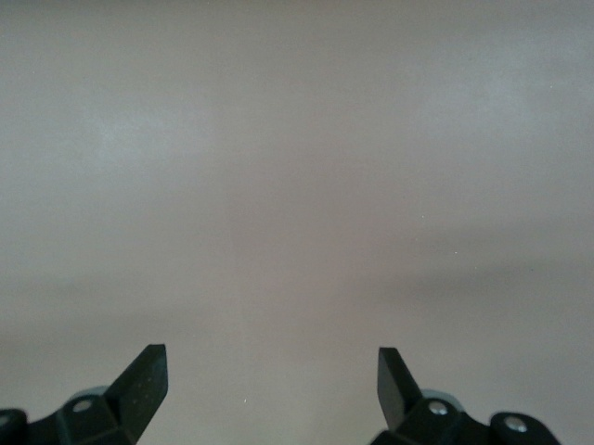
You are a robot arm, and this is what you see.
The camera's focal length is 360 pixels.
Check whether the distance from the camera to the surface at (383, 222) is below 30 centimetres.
no
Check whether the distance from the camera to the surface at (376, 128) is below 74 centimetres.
yes
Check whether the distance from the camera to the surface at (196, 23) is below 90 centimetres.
yes
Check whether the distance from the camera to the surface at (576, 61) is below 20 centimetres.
no
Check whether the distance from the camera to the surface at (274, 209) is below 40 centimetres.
no
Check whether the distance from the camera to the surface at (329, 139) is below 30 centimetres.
no
